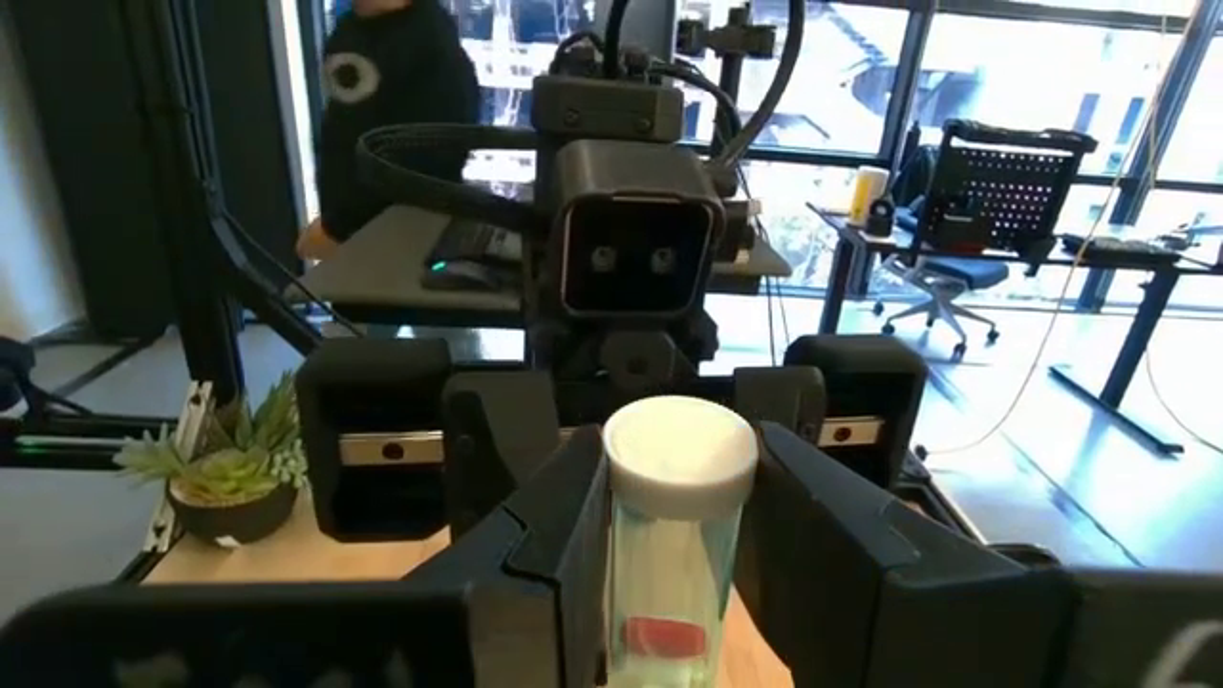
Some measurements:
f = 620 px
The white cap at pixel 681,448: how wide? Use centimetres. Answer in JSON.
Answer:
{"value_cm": 2.3}
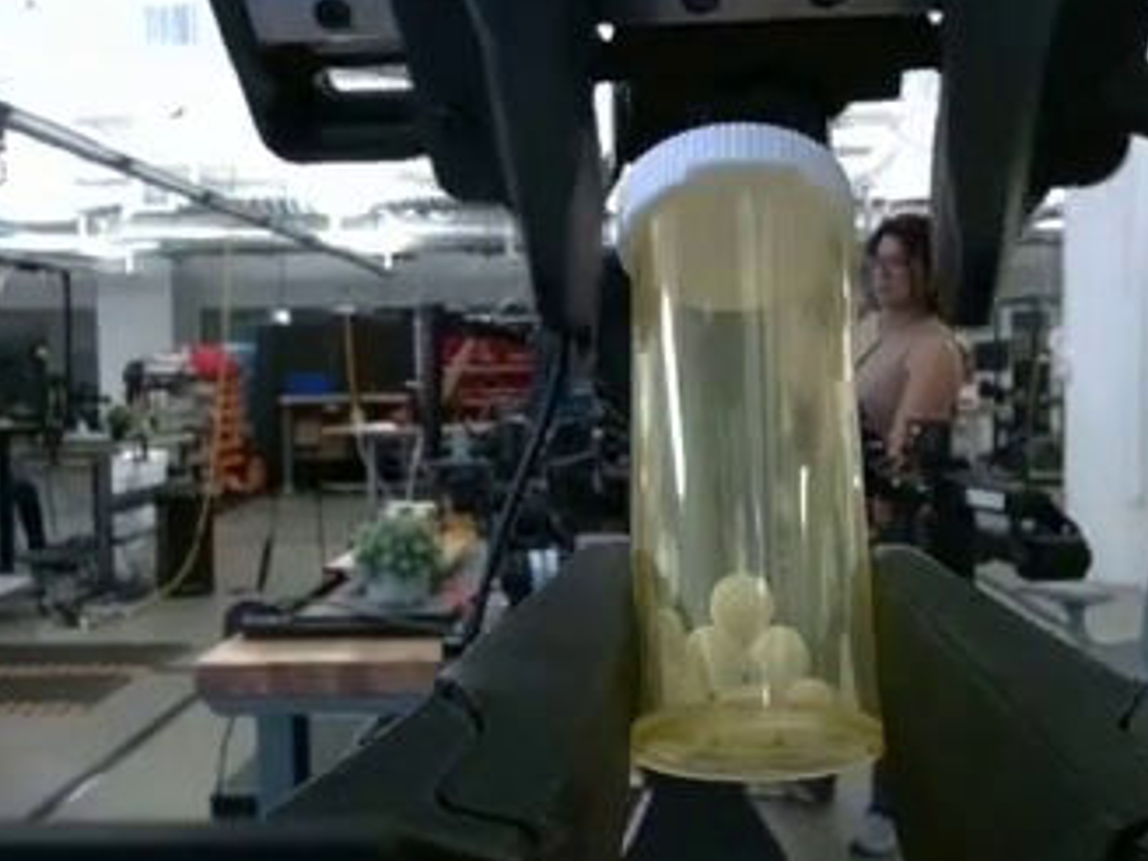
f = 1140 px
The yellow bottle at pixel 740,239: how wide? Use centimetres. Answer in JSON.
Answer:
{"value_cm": 2.1}
